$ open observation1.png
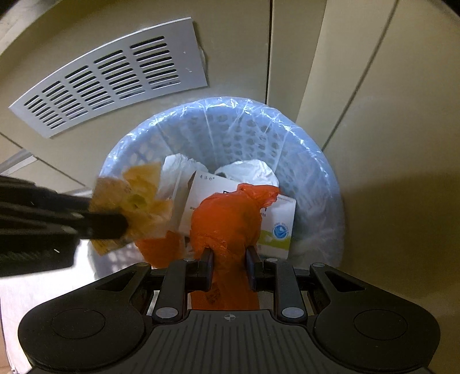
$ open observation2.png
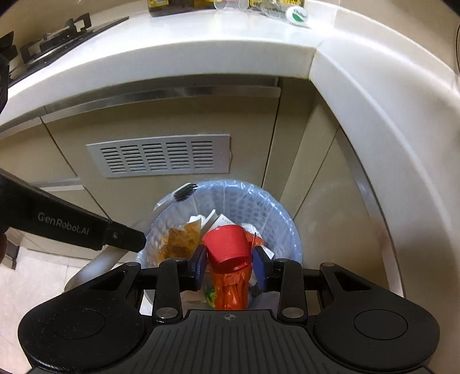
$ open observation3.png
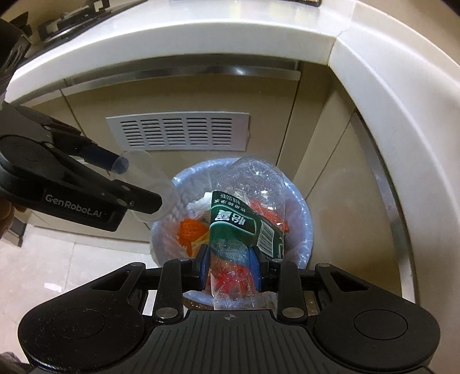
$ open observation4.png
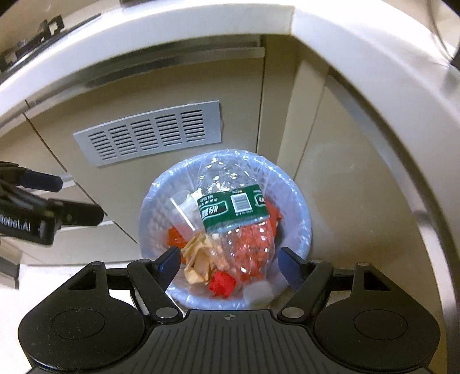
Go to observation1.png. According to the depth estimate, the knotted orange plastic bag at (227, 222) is 148 mm from the camera.
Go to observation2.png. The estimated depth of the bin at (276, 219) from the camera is 336 mm.
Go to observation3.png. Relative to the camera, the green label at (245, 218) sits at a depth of 159 mm.
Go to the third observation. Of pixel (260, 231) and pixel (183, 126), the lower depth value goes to pixel (260, 231).
